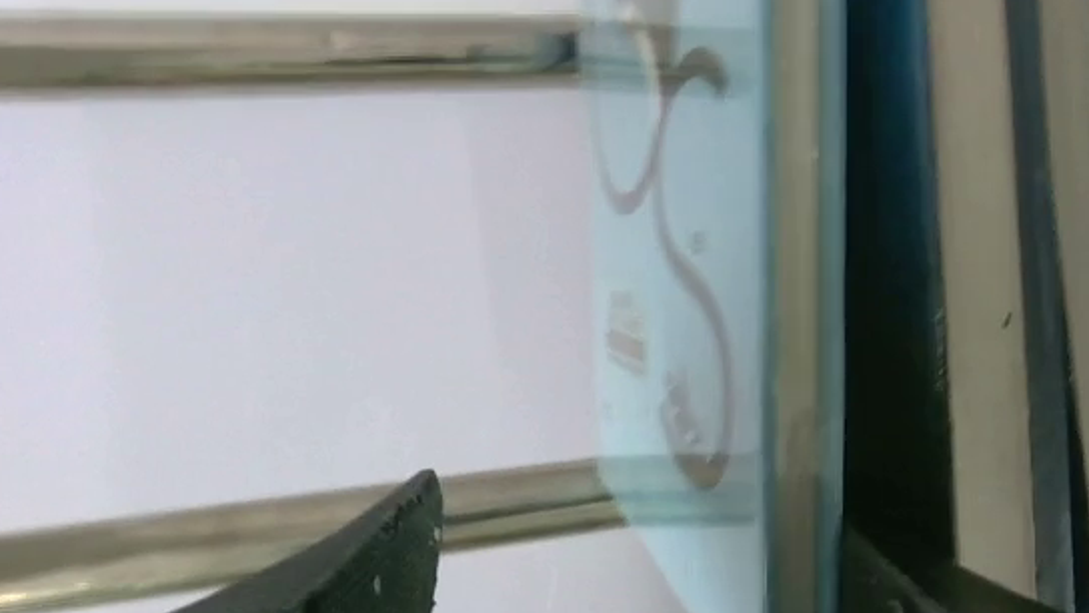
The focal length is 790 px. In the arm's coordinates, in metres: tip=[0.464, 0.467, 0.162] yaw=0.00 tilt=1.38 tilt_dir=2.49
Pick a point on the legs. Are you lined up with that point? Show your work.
Legs: at (249, 47)
Where the gripper would land if it went straight down: (685, 478)
Offset right in the picture ≈ -0.149 m
Offset up in the picture ≈ 0.101 m
Picture right, in the arm's axes = (cos(yaw), sin(yaw)) = (cos(0.00), sin(0.00)) = (1.000, 0.000)
Picture up, in the arm's axes = (-sin(yaw), cos(yaw)) = (0.000, 1.000)
Move = offset right × picture right + offset up × picture up = -0.149 × (1.000, 0.000) + 0.101 × (0.000, 1.000) = (-0.149, 0.101) m
Goal = tip + move = (0.464, 0.467) + (-0.149, 0.101) = (0.315, 0.568) m
Length of the move = √((-0.149)² + 0.101²) = 0.180 m
Lined up (within 0.02 m)? 0.180 ≥ 0.02, so no
